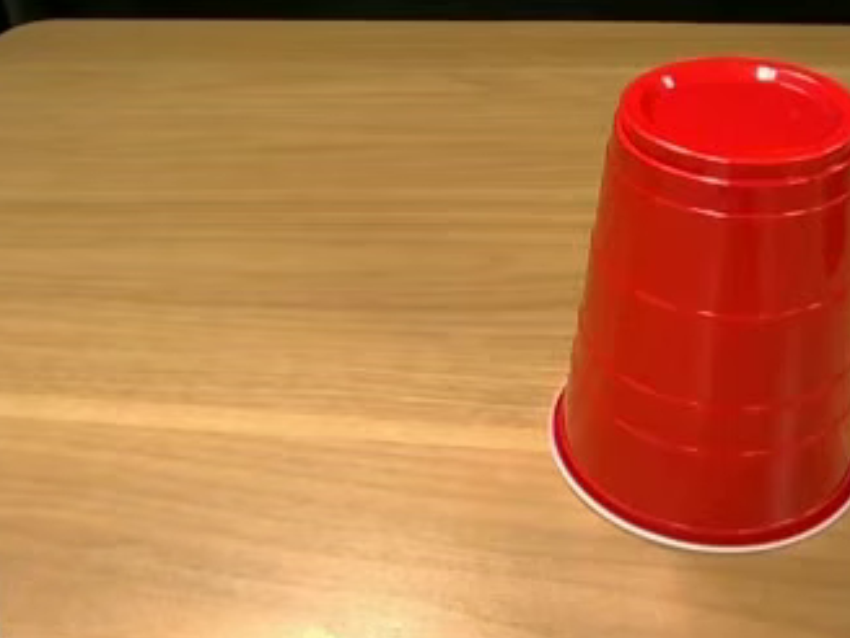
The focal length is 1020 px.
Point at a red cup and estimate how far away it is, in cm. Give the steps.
Location: (703, 418)
Edge pixels: (707, 548), (712, 61)
Size in the image = sqrt((712 - 707)^2 + (548 - 61)^2) = 487 px
Actual size: about 13.3 cm
Distance from the camera = focal length * actual size / size in the image = 1020 * 13.3 / 487 = 27.9 cm
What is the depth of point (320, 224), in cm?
43.2
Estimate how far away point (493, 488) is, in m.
0.30
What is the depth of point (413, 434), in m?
0.32
